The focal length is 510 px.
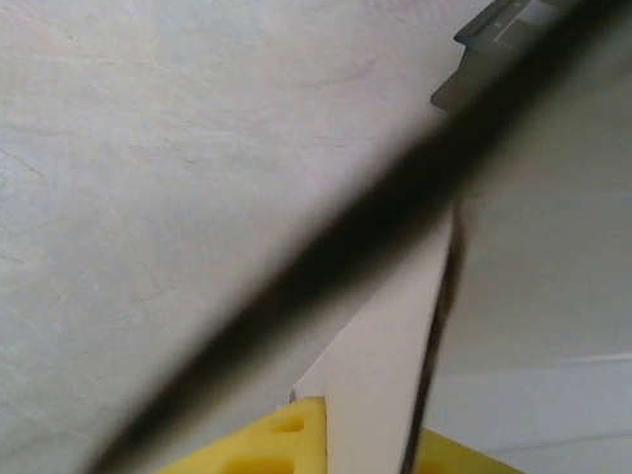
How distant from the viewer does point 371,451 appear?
71 millimetres

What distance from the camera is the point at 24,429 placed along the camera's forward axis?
14.8 centimetres

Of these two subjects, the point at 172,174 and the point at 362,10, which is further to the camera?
the point at 362,10

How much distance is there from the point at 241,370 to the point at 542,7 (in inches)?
11.49

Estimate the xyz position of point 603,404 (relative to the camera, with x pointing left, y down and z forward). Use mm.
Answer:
(-111, 65, 189)

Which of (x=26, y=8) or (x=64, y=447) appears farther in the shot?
(x=26, y=8)

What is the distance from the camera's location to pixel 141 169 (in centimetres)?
22.4

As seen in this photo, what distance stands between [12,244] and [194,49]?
15.9 centimetres

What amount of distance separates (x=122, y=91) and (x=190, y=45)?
2.34 inches

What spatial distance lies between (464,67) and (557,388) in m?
0.18

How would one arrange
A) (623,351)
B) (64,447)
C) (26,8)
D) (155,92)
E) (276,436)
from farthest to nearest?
(26,8), (155,92), (623,351), (64,447), (276,436)

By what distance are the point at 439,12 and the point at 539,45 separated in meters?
0.12

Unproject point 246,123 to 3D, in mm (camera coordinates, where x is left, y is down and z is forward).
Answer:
(35, -57, 256)

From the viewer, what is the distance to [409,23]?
14.21 inches

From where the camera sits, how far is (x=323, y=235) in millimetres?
215

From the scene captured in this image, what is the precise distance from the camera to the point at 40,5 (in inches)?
11.78

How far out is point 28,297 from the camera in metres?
0.17

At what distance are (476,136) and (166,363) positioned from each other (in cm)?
20.4

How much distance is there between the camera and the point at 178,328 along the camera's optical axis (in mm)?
177

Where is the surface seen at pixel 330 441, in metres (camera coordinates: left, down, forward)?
(-0.002, 0.030, 0.075)

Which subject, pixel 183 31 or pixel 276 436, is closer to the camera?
pixel 276 436

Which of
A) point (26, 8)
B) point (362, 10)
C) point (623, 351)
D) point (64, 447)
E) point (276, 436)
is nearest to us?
point (276, 436)

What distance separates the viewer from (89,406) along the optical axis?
0.508ft
